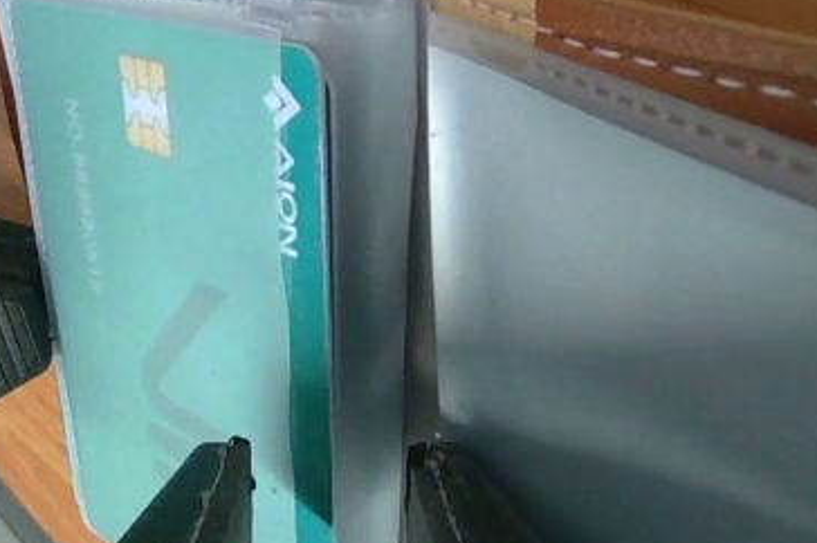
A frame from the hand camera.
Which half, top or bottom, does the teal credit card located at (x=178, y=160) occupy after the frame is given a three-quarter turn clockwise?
bottom

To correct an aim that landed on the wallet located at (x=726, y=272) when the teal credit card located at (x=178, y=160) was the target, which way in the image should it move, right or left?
left

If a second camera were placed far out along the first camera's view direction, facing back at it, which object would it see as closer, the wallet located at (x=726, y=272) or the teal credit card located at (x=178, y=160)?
the teal credit card

